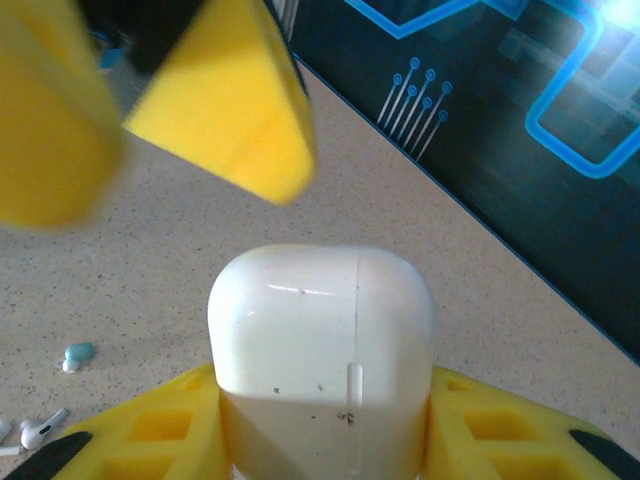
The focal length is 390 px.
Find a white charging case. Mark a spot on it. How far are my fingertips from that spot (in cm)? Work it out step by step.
Where the fingertips would meet: at (327, 389), depth ~ 9.3 cm
White charging case: at (321, 330), depth ~ 6.6 cm
Forward = object depth - fingertip depth = 6.6 - 9.3 = -2.7 cm
Right of the fingertips ~ -0.1 cm
Down from the fingertips ~ -2.0 cm
Total distance = sqrt(forward**2 + right**2 + down**2) = sqrt((-2.7)**2 + (-0.1)**2 + (-2.0)**2) = 3.4 cm
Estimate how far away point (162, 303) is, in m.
0.40
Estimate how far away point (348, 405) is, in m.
0.07
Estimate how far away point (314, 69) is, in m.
0.84
